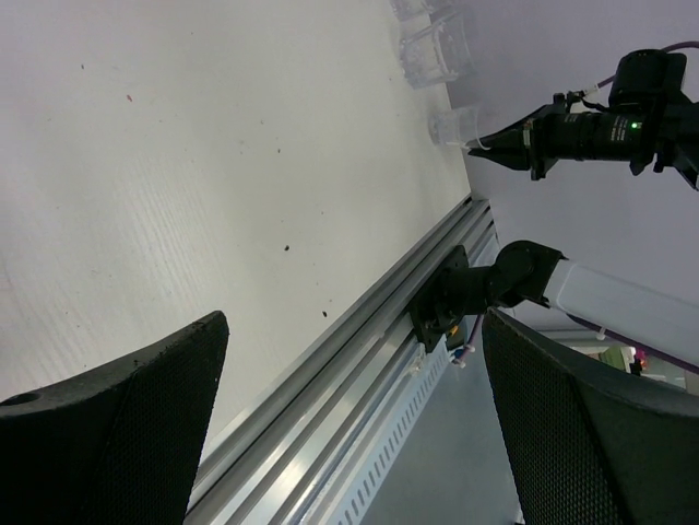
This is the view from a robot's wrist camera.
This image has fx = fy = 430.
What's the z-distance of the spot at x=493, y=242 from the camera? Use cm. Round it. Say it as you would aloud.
eighty-one centimetres
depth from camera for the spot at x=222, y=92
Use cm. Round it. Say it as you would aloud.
thirty centimetres
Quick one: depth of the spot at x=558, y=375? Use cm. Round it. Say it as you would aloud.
nine centimetres
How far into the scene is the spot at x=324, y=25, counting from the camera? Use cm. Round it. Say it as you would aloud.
forty-two centimetres
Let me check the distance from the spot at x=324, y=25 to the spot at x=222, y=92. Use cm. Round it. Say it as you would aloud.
seventeen centimetres
